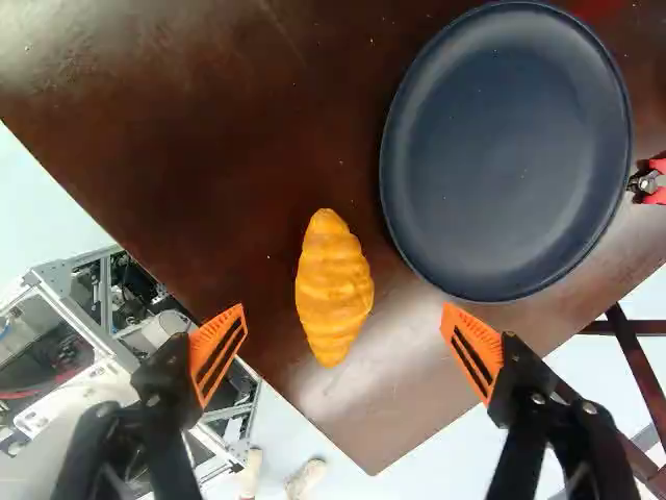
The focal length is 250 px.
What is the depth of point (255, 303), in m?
0.236
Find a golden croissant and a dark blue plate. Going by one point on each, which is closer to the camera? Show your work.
Golden croissant: pixel (334, 281), depth: about 19.8 cm
Dark blue plate: pixel (507, 140), depth: about 23.1 cm
Comparison: 19.8 < 23.1
Closer: golden croissant
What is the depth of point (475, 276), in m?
0.257
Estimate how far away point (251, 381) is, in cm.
78.7
